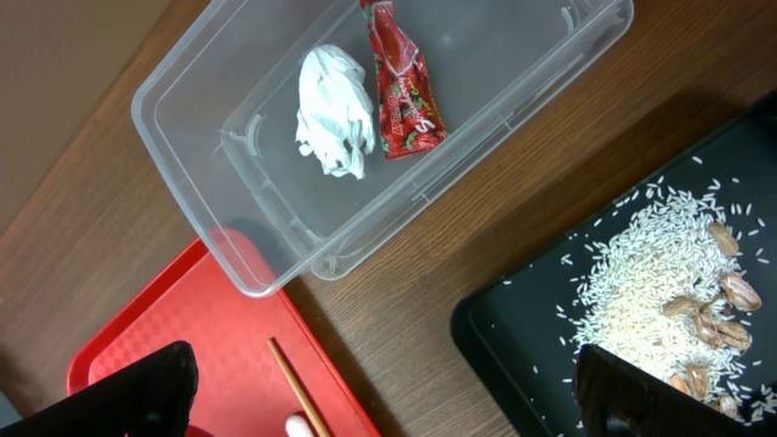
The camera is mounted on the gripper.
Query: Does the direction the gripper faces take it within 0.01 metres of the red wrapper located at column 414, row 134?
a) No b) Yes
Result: a) No
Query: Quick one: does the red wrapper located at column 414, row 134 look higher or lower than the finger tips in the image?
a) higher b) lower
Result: a) higher
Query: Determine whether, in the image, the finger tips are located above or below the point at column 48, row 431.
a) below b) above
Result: b) above
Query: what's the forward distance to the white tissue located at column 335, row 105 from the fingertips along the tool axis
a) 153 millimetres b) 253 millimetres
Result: b) 253 millimetres
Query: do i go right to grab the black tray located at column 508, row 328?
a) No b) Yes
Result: b) Yes
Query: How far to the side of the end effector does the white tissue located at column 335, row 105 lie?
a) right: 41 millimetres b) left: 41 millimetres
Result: b) left: 41 millimetres
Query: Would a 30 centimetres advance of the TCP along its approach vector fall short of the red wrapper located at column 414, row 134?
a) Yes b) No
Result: b) No
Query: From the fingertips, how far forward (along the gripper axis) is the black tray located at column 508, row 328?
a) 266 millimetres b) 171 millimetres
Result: b) 171 millimetres
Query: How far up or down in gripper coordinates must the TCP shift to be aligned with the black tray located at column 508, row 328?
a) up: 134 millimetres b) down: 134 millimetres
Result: b) down: 134 millimetres
